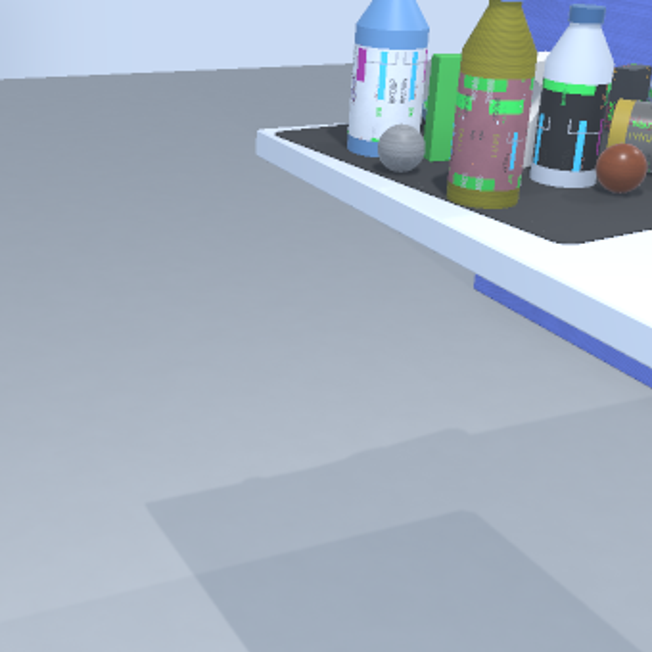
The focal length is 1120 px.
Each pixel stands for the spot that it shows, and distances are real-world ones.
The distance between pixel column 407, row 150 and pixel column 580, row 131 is 149 millimeters.
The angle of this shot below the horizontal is 22 degrees.
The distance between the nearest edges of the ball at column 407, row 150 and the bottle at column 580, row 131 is 98 millimeters.
